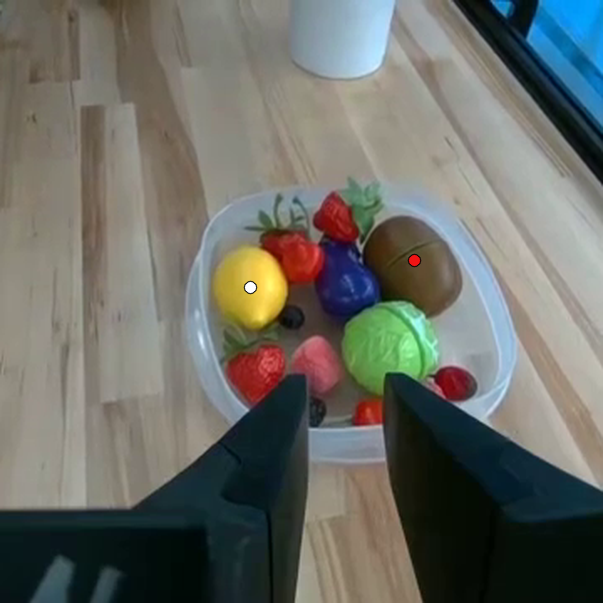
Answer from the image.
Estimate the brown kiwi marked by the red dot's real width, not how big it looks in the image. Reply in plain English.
Approximately 4.5cm.
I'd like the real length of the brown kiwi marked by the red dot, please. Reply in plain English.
About 6.4cm.
